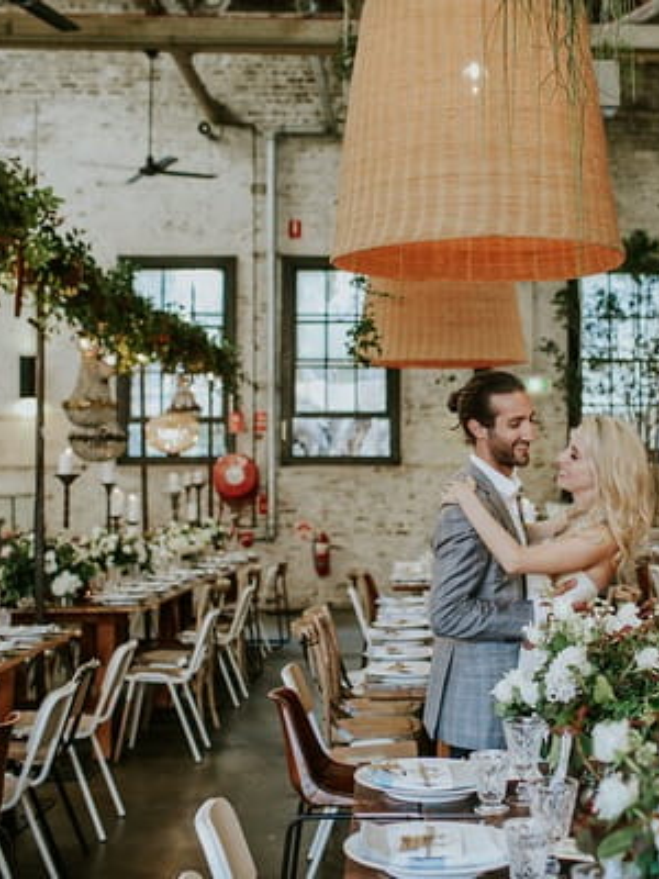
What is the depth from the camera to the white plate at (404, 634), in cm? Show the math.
Edges: (370, 634), (432, 635)
Physical size across the view: about 34.4 cm
Size in pixels = sqrt((432 - 370)^2 + (635 - 634)^2) = 62 px
Focal length: about 1270 px
Distance = focal length * physical size / size in pixels = 1270 * 34.4 / 62 = 704.6 cm
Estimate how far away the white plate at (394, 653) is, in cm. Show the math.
Edges: (365, 652), (433, 651)
Physical size across the view: about 34.4 cm
Size in pixels = sqrt((433 - 365)^2 + (652 - 651)^2) = 68 px
Distance = focal length * physical size / size in pixels = 1270 * 34.4 / 68 = 642.5 cm
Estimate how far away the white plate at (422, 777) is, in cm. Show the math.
Edges: (354, 780), (476, 780)
Physical size across the view: about 29.4 cm
Size in pixels = 476 - 354 = 122 px
Distance = focal length * physical size / size in pixels = 1270 * 29.4 / 122 = 306.0 cm
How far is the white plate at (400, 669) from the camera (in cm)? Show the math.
Edges: (364, 667), (430, 669)
Physical size across the view: about 30.8 cm
Size in pixels = sqrt((430 - 364)^2 + (669 - 667)^2) = 66 px
Distance = focal length * physical size / size in pixels = 1270 * 30.8 / 66 = 592.7 cm
